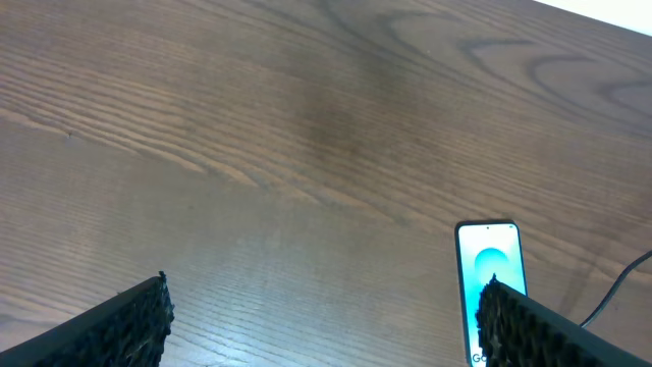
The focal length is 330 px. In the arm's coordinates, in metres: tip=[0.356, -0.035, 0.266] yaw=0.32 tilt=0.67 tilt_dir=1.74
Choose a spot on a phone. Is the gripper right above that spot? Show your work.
Phone: pixel (487, 239)
Going straight down, the gripper lands at: (298, 265)
Error right in the picture ≈ 0.215 m
Error up in the picture ≈ 0.030 m
Picture right, in the arm's axes = (cos(yaw), sin(yaw)) = (cos(0.32), sin(0.32)) = (0.949, 0.315)
Picture up, in the arm's axes = (-sin(yaw), cos(yaw)) = (-0.315, 0.949)
Move = error right * picture right + error up * picture up = 0.215 * (0.949, 0.315) + 0.030 * (-0.315, 0.949) = (0.195, 0.096) m
Goal = tip + move = (0.356, -0.035) + (0.195, 0.096) = (0.551, 0.061) m
Distance to move = sqrt(0.195^2 + 0.096^2) = 0.217 m
Lined up (within 0.02 m)? 0.217 >= 0.02, so no
